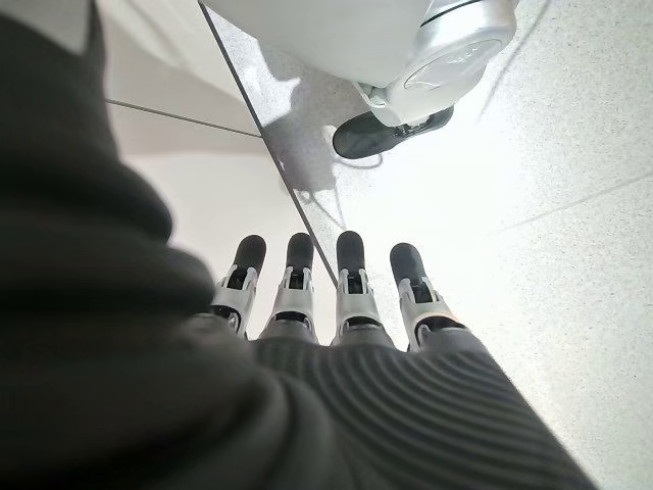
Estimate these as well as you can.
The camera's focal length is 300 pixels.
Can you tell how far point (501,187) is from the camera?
approx. 48.1 centimetres

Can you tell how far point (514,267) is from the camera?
approx. 49.3 centimetres

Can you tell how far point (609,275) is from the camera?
approx. 46.1 centimetres

